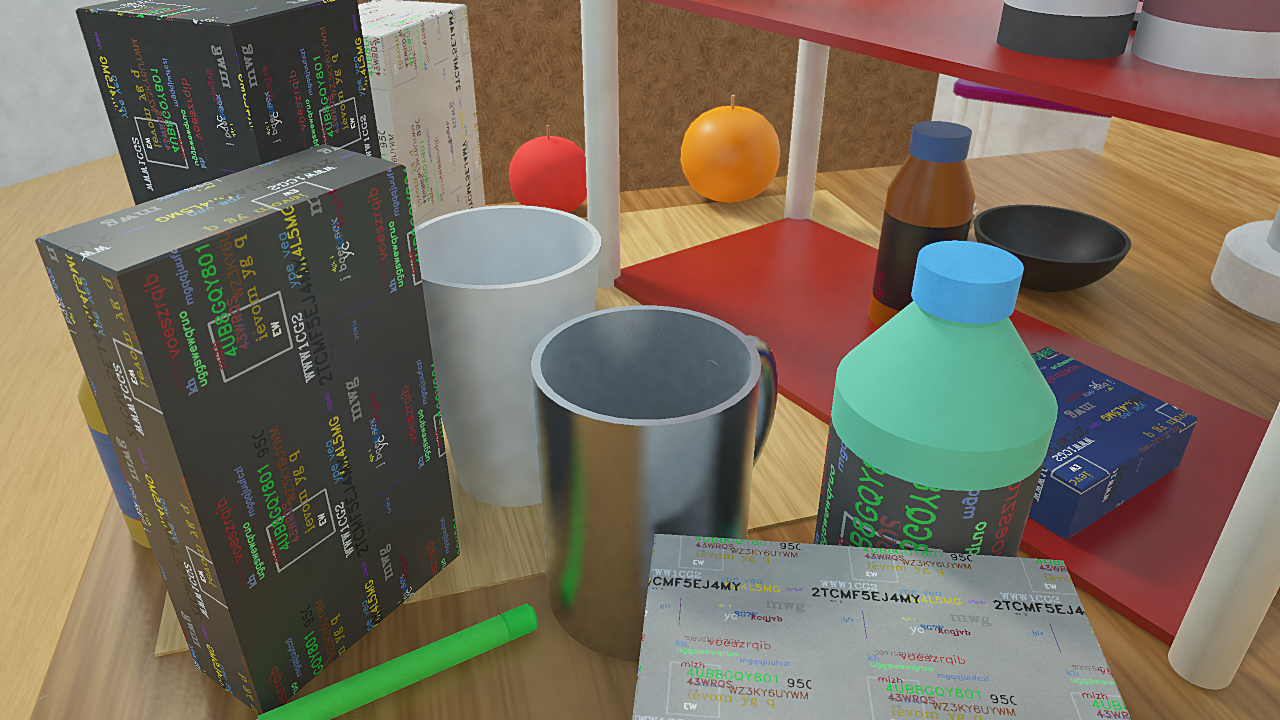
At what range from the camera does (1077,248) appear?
23.65 inches

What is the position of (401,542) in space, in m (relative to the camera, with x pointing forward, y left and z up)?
(0.335, 0.089, -0.068)

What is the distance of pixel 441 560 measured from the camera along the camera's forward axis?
1.178 ft

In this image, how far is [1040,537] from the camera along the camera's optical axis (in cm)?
37.1

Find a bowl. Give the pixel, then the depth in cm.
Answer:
(1054, 242), 61.0 cm

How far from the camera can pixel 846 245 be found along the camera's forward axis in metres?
0.620

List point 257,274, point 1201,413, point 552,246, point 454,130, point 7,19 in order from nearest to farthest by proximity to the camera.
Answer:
point 257,274, point 552,246, point 1201,413, point 454,130, point 7,19

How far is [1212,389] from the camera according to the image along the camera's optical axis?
0.478 meters

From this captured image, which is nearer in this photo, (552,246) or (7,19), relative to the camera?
(552,246)

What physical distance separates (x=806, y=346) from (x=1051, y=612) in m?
0.258

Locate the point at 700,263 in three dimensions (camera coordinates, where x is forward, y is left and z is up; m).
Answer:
(0.596, -0.040, 0.064)

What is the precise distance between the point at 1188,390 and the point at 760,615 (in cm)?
32.8

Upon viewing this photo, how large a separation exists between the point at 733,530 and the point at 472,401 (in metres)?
0.119

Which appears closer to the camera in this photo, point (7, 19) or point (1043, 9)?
point (1043, 9)

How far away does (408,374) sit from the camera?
0.312 metres

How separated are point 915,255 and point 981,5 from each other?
128mm

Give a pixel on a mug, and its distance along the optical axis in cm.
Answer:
(641, 462), 27.6 cm

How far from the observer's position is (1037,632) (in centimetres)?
25.3

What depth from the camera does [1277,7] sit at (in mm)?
296
